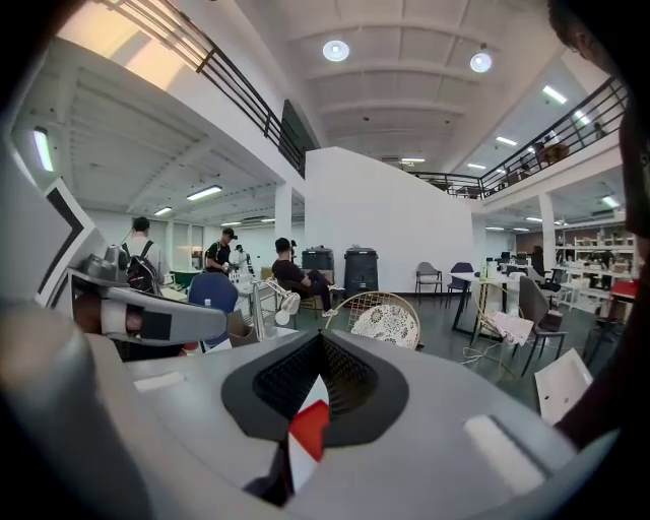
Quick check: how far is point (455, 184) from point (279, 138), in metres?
My estimate is 5.049 metres.
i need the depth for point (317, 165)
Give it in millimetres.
Somewhere near 3476 millimetres.
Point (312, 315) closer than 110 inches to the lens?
Yes
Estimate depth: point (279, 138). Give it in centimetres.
Roughly 266.5 centimetres.
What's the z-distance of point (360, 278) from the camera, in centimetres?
It's 248.2 centimetres away.
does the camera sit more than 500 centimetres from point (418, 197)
No
